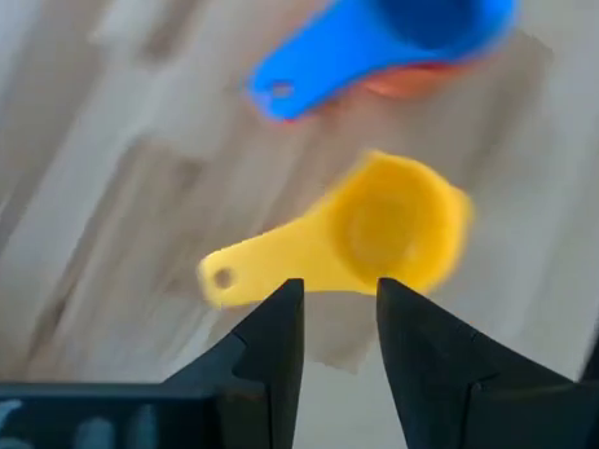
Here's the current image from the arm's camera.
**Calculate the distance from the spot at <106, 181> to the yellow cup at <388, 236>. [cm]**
About 15.8 centimetres

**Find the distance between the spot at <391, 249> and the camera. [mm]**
About 215 millimetres

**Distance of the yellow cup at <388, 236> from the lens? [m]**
About 0.216 metres

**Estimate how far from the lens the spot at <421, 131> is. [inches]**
About 10.3 inches

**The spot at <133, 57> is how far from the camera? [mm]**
About 241 millimetres

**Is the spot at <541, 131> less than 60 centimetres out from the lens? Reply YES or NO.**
YES

